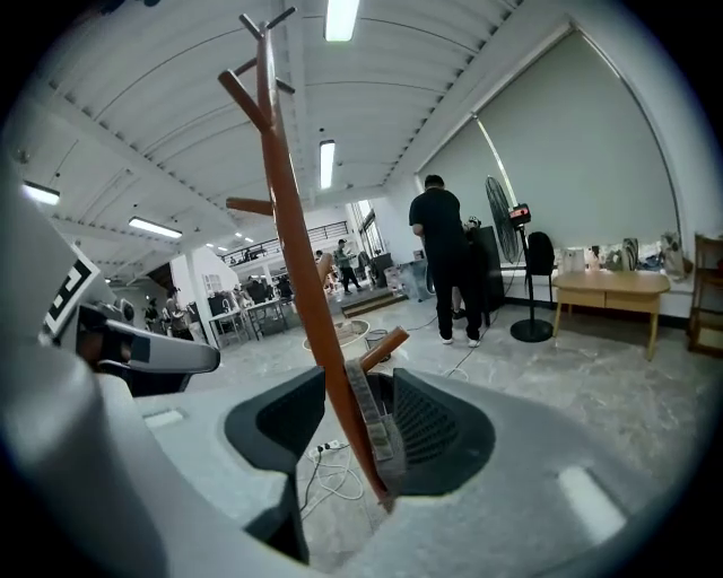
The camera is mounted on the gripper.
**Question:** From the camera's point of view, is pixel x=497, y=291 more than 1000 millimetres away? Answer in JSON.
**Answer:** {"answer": true}

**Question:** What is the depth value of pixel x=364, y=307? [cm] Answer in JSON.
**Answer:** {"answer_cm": 358}

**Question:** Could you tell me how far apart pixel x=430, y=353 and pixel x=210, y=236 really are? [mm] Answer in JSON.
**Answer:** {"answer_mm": 4979}

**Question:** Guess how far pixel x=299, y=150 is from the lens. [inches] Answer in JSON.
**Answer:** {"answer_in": 80}

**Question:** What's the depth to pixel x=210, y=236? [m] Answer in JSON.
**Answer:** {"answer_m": 3.29}

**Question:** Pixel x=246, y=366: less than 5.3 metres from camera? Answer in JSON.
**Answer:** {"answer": true}

